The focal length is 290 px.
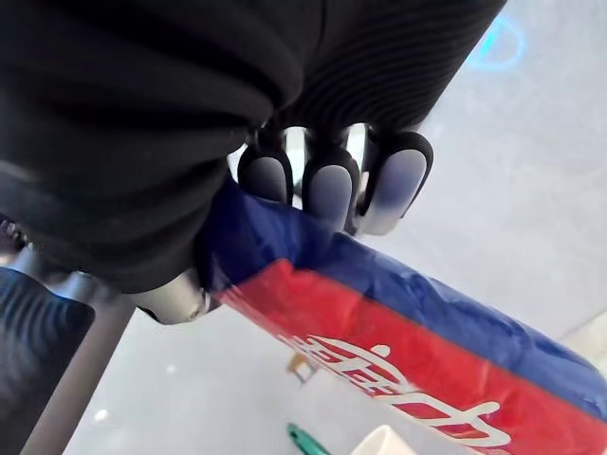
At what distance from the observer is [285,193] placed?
97 mm

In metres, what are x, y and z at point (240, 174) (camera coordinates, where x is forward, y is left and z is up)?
(0.090, 0.018, 0.019)

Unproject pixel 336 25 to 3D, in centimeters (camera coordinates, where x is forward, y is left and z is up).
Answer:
(5.6, -0.8, 4.1)

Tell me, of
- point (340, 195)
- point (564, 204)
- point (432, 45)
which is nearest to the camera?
point (432, 45)

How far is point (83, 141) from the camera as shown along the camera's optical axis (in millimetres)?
41

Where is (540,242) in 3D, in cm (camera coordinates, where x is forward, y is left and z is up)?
(34.5, -29.2, -0.7)

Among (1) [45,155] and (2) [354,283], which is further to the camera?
(2) [354,283]

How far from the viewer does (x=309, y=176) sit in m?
0.089

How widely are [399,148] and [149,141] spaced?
7.0 centimetres

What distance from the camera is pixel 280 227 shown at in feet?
0.275

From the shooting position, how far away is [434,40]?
0.062 meters

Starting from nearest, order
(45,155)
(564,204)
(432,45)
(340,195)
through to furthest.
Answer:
(45,155)
(432,45)
(340,195)
(564,204)

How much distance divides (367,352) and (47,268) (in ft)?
0.339

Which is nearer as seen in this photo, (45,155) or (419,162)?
(45,155)

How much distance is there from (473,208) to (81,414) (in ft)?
1.422

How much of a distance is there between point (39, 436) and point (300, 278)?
9.3 cm

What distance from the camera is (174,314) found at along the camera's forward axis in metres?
0.090

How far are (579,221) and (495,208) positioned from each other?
0.265ft

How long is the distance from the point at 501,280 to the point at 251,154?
0.428 m

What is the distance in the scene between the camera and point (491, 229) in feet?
1.240

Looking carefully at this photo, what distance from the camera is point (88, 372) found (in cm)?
9.3

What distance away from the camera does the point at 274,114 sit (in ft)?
0.250

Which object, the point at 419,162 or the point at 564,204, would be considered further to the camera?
the point at 564,204
